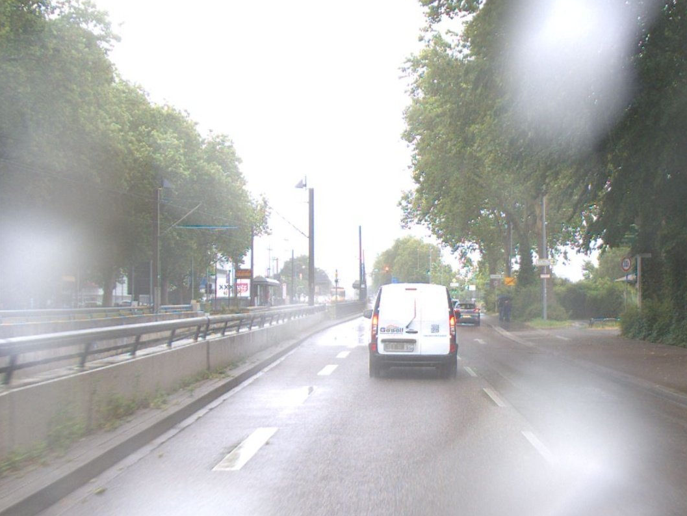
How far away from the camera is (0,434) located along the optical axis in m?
8.25

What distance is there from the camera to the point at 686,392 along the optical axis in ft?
54.7

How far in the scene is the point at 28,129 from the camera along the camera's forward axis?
5331cm

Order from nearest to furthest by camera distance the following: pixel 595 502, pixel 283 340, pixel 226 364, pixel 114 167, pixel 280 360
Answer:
1. pixel 595 502
2. pixel 226 364
3. pixel 280 360
4. pixel 283 340
5. pixel 114 167

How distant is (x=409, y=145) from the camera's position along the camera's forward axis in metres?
65.3

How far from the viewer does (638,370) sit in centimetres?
2154

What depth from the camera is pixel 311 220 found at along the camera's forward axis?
5453 cm

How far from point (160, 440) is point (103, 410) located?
704 mm

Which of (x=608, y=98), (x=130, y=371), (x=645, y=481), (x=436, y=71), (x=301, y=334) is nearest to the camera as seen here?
(x=645, y=481)

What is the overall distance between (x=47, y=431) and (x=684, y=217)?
2277 cm

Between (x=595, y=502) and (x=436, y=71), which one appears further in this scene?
(x=436, y=71)

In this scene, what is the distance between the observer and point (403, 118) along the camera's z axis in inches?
2573

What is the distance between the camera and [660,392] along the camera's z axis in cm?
1828

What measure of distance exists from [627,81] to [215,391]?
17.5m

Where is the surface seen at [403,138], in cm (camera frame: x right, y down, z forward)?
(377, -705, 6534)

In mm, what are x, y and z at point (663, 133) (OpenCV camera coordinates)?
(8738, -3239, 28169)

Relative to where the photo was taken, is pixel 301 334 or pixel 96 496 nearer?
pixel 96 496

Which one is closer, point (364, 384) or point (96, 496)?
point (96, 496)

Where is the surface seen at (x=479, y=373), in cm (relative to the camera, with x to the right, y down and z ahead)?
(280, 226, 2145)

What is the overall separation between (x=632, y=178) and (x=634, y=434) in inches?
764

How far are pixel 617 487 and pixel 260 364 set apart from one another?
1473cm

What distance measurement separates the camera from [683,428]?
41.6 ft

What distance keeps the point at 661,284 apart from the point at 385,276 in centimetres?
2264
